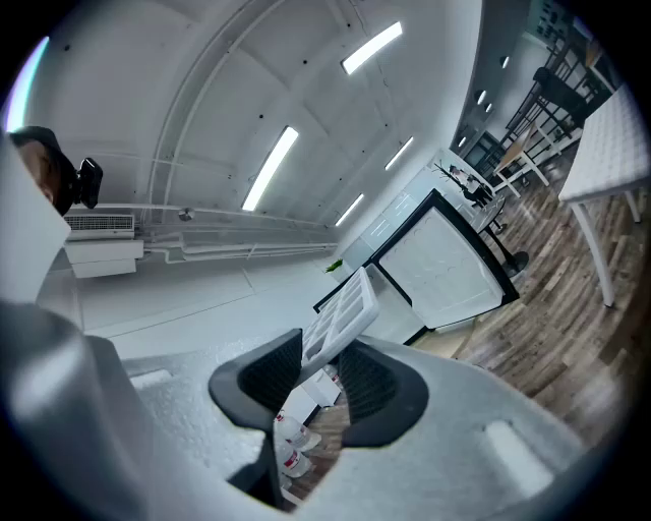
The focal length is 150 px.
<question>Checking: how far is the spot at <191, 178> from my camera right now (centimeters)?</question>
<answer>165.0 centimeters</answer>
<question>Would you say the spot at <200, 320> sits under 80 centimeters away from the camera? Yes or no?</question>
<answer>No</answer>
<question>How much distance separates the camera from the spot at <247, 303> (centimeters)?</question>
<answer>240.6 centimeters</answer>
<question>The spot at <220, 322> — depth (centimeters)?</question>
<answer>190.5 centimeters</answer>
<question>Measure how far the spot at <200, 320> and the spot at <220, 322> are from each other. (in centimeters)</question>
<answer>28.2 centimeters</answer>
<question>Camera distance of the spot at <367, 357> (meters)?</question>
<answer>0.069 meters</answer>
